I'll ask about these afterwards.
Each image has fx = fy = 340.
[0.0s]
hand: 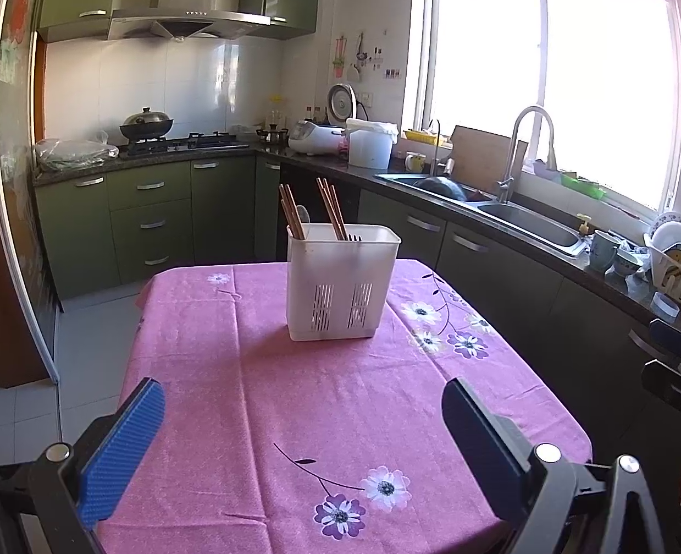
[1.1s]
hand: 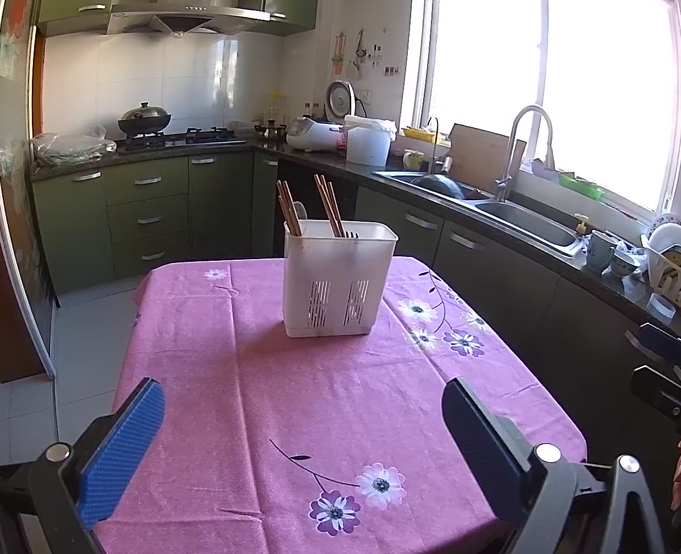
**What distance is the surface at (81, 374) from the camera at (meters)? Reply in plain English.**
Maybe 1.10 meters.

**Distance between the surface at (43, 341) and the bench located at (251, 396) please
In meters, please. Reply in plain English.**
Around 1.33 meters, point to point.

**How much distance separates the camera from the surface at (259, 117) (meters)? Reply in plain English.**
Roughly 2.29 meters from the viewpoint.

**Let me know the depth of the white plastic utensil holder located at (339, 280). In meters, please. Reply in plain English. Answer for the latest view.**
The camera is 0.45 meters from the white plastic utensil holder located at (339, 280).

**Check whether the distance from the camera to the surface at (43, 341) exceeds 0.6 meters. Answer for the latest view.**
Yes.

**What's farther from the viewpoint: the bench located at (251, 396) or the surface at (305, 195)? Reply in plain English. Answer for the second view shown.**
The surface at (305, 195) is more distant.

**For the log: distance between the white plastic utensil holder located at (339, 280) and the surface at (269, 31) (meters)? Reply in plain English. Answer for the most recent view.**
About 2.35 meters apart.

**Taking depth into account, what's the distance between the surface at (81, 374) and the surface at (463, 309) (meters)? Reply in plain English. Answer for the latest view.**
I get 1.47 meters.

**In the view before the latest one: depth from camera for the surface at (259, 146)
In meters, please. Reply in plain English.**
That's 1.92 meters.

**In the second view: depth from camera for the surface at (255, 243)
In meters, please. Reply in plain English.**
2.09 meters from the camera.

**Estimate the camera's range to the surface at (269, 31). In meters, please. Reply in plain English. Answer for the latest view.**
Close to 1.92 meters.

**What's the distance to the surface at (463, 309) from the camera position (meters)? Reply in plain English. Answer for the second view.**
The camera is 0.62 meters from the surface at (463, 309).

